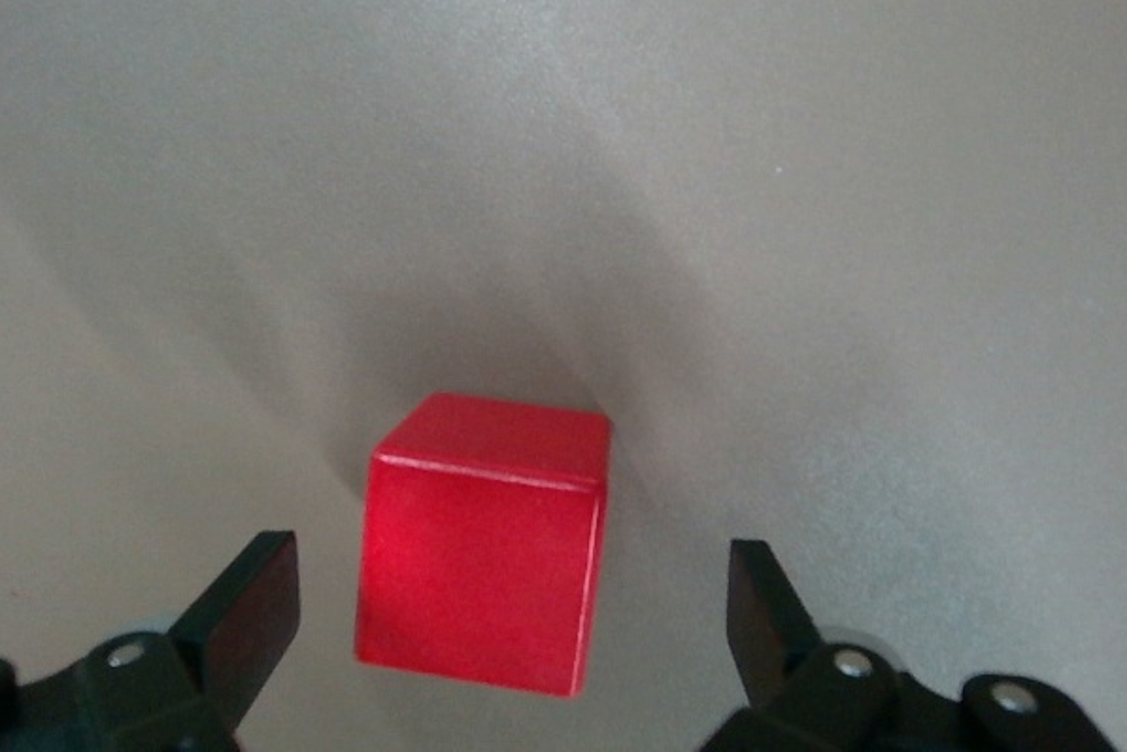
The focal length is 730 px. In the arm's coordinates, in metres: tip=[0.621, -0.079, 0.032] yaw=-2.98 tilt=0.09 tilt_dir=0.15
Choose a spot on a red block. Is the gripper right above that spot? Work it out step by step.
Red block: at (486, 495)
Spot straight below the gripper: (514, 583)
Offset right in the picture: about -0.003 m
Offset up in the picture: about 0.025 m
Picture right, in the arm's axes = (cos(yaw), sin(yaw)) = (cos(-2.98), sin(-2.98)) = (-0.987, -0.161)
Picture up, in the arm's axes = (-sin(yaw), cos(yaw)) = (0.161, -0.987)
Move = offset right * picture right + offset up * picture up = -0.003 * (-0.987, -0.161) + 0.025 * (0.161, -0.987) = (0.007, -0.024) m
Goal = tip + move = (0.621, -0.079) + (0.007, -0.024) = (0.628, -0.103) m
Length of the move = sqrt(0.007^2 + (-0.024)^2) = 0.025 m
Lined up (within 0.02 m)? 0.025 >= 0.02, so no
